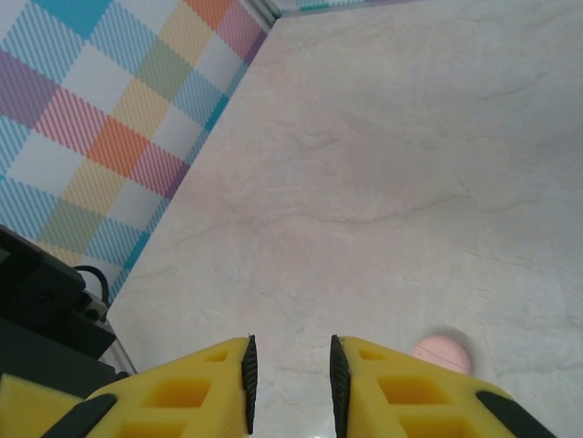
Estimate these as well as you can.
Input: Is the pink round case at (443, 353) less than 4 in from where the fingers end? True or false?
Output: False
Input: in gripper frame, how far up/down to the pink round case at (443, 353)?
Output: Down 6.5 in
